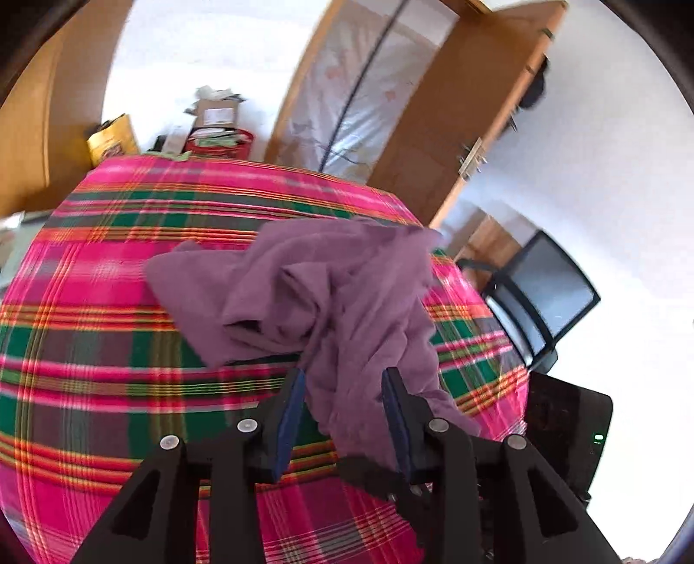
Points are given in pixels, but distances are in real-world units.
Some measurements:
Input: Find the distance between pixel (117,287) and pixel (318,481). Reply in plain English.
Output: Pixel (117,287) and pixel (318,481) are 26.5 cm apart.
Input: Find the distance between pixel (267,159) and pixel (243,411). Reply in plain English.
Output: Pixel (267,159) and pixel (243,411) are 141.0 cm apart.
Input: Find the distance between pixel (420,412) and pixel (370,103). Reply in plain English.
Output: Pixel (420,412) and pixel (370,103) are 189.1 cm apart.
Input: Under 220 cm from the camera, pixel (370,103)? Answer yes or no.
Output: Yes.
Input: Check: pixel (385,444) nearer than 9 cm to camera? Answer yes or no.
Output: No.
Input: What's the z-distance of pixel (243,411) from the camera? Reply in plain English.
Output: The scene depth at pixel (243,411) is 19.0 cm.
Input: camera distance: pixel (318,481) less than pixel (420,412)? Answer yes or no.
Output: No.
